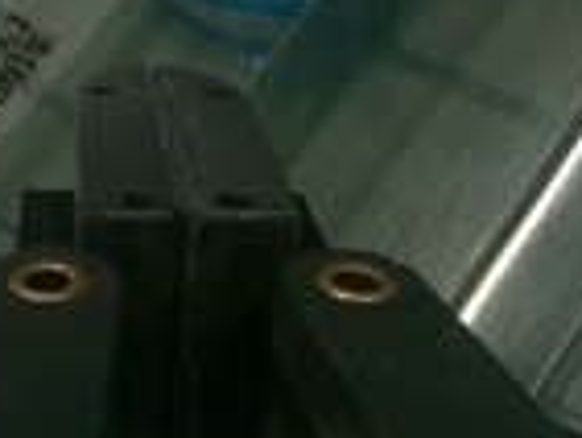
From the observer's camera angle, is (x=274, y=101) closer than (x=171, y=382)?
No

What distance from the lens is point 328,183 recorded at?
0.629 ft

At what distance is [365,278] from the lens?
0.085 meters

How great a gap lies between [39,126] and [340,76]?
0.227 feet

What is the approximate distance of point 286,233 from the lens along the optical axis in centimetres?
9.1

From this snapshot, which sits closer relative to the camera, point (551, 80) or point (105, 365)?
point (105, 365)

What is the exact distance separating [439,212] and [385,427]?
0.414 feet

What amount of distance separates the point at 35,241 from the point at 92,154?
12 millimetres

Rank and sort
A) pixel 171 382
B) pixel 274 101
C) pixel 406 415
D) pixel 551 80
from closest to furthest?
pixel 406 415 → pixel 171 382 → pixel 274 101 → pixel 551 80

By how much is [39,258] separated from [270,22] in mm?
123

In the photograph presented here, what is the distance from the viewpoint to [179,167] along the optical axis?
3.84 inches

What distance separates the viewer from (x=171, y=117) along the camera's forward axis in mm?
112

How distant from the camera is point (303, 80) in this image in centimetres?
17.7

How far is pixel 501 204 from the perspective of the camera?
0.187 m

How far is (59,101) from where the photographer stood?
0.676 ft

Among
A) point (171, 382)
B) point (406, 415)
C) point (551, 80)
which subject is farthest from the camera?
point (551, 80)

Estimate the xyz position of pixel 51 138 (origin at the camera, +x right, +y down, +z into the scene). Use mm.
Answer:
(-55, -19, 201)

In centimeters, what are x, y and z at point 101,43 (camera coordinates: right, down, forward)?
(-4.6, -4.3, 21.3)

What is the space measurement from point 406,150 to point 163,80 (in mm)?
79

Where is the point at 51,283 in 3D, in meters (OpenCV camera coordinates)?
(-0.022, 0.006, 0.079)

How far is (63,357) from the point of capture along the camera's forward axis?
68mm

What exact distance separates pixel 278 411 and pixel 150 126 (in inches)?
1.52
